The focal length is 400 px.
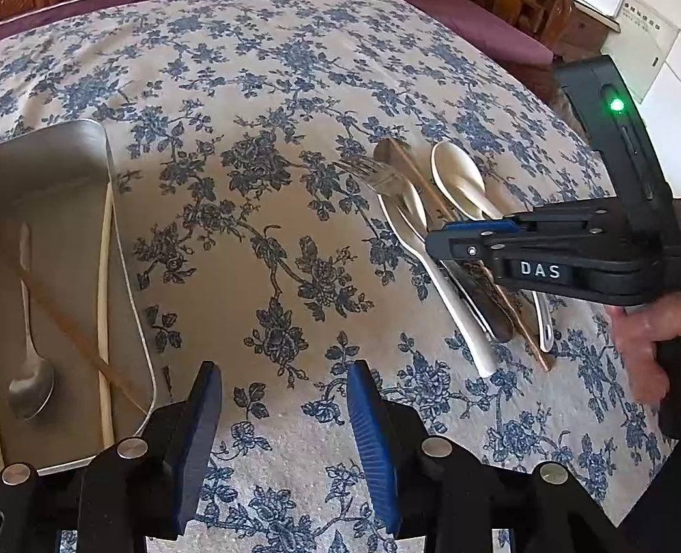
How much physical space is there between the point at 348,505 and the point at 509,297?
17.2 cm

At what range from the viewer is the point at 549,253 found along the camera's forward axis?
157mm

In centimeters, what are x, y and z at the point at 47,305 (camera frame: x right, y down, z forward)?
(-16.7, 1.8, 18.5)

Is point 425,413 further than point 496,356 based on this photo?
No

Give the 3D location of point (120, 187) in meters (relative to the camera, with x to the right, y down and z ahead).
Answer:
(-0.152, -0.063, 0.245)

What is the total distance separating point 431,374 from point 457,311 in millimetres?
47

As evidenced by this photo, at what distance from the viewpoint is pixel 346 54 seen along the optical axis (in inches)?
16.72

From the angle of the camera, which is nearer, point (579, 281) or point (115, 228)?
point (579, 281)

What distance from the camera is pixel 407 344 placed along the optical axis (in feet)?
0.735

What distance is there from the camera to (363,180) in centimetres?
29.4

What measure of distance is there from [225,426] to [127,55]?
41.1 centimetres

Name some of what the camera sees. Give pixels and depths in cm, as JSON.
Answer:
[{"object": "brown chopstick", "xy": [72, 331], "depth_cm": 18.2}, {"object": "metal spoon", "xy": [30, 351], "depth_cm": 16.8}, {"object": "flowered tablecloth", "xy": [287, 103], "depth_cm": 33.7}]

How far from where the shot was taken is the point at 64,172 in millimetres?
222

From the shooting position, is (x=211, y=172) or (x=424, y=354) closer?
(x=424, y=354)

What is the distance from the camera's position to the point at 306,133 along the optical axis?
315 mm

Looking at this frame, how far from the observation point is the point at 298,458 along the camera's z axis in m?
0.177

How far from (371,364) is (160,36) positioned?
17.70 inches

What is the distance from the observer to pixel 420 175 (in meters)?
0.291
